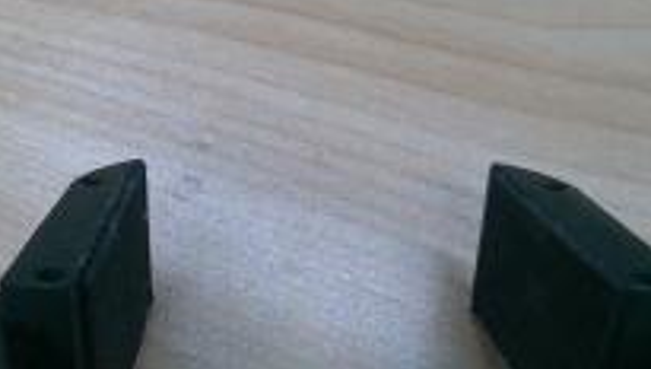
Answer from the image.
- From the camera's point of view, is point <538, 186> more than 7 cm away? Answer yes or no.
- Yes.
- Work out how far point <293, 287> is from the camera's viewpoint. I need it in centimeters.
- 11.3 cm from the camera.
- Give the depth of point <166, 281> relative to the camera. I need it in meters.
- Looks like 0.111 m.
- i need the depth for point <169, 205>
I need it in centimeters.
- Approximately 11.8 cm.
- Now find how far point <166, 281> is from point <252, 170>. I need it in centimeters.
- 2.5 cm
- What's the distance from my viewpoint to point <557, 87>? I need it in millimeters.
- 137 mm from the camera.
